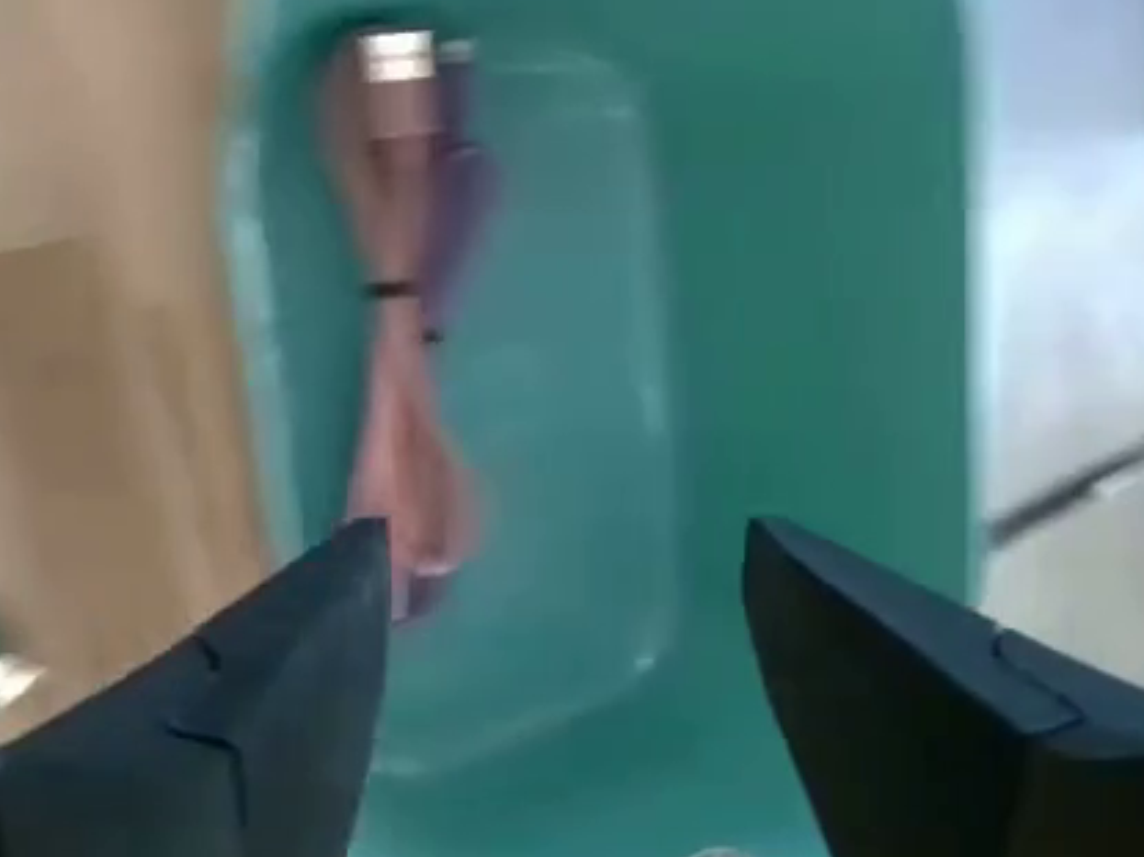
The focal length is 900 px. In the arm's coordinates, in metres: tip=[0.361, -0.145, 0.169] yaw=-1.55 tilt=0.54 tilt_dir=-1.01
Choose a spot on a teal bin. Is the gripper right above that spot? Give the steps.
Teal bin: pixel (704, 359)
Spot straight below the gripper: (253, 407)
Gap right in the image ≈ 0.157 m
Gap up in the image ≈ 0.013 m
Image right, in the arm's axes = (cos(yaw), sin(yaw)) = (cos(-1.55), sin(-1.55)) = (0.021, -1.000)
Image up, in the arm's axes = (-sin(yaw), cos(yaw)) = (1.000, 0.021)
Move = gap right × image right + gap up × image up = 0.157 × (0.021, -1.000) + 0.013 × (1.000, 0.021) = (0.016, -0.157) m
Target = tip + move = (0.361, -0.145) + (0.016, -0.157) = (0.377, -0.302) m
Distance to move = √(0.016² + (-0.157)²) = 0.158 m
Lined up (within 0.02 m)? 0.158 ≥ 0.02, so no
